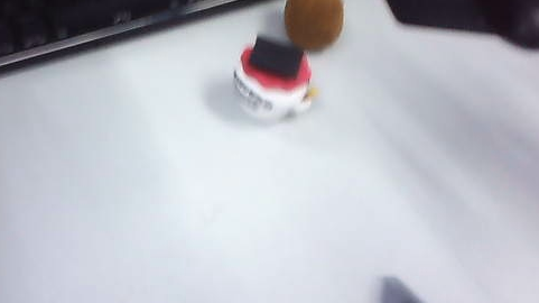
Determine whether the gripper is lined up with the doll at [272, 79] to a tolerance of 5 centimeters.
No.

How much more must the gripper move forward for its fingers to be level with the doll at [272, 79]? A rough figure will do. Reply in plain English.
24 centimeters.

